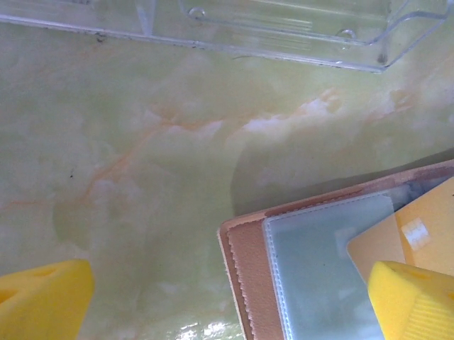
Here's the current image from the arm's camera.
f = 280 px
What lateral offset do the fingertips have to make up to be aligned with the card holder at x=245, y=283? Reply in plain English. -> From here, 0.6 centimetres right.
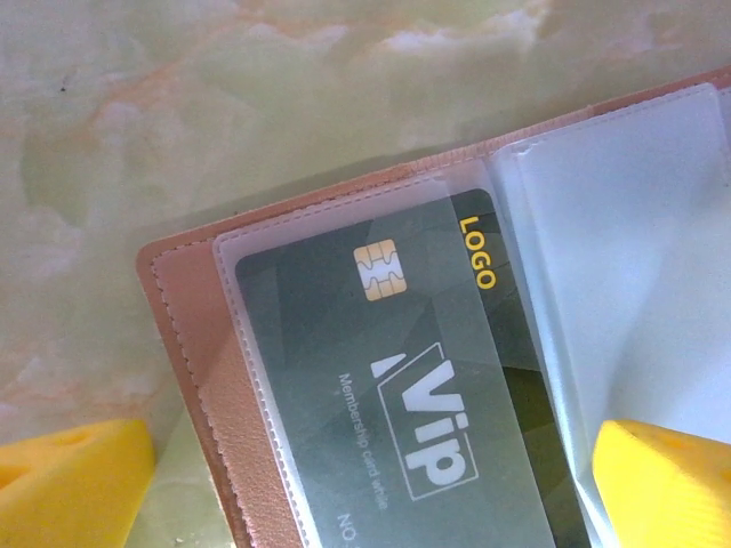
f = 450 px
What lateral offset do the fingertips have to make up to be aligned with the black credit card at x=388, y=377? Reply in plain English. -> From here, 0.4 centimetres right.
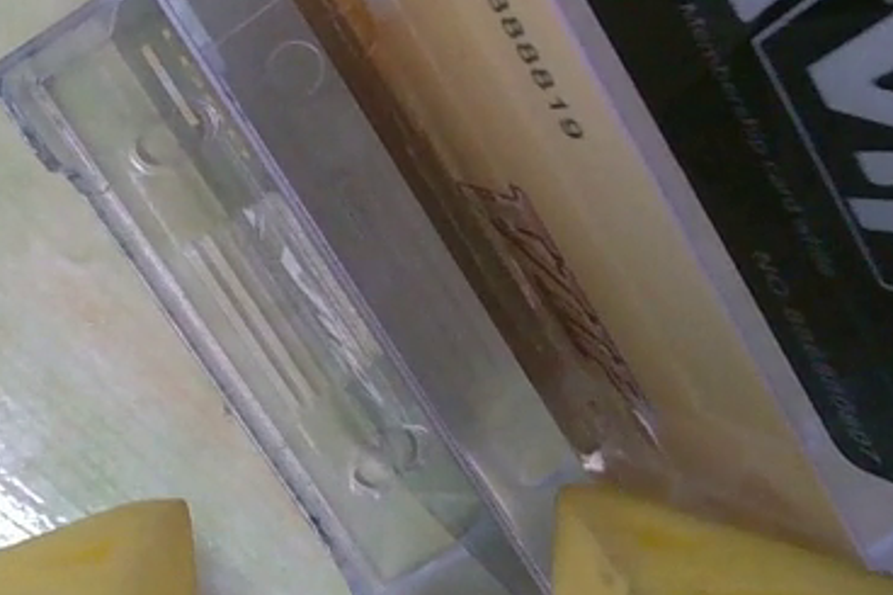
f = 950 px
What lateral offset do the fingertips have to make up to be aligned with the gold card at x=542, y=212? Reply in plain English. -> From here, 1.6 centimetres right.
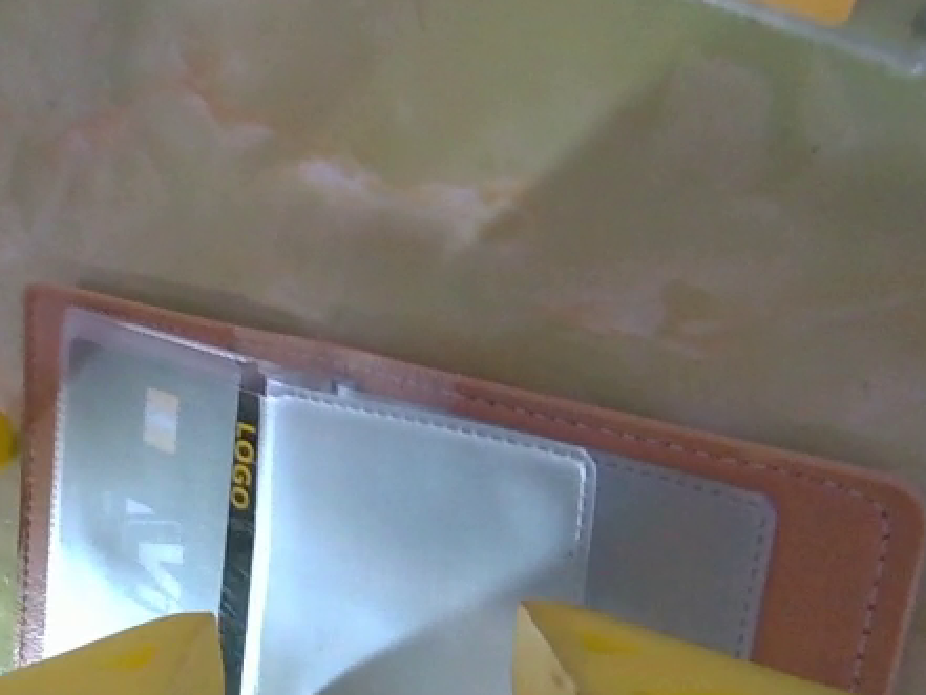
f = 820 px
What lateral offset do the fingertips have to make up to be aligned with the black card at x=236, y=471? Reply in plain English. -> From here, 2.1 centimetres left.
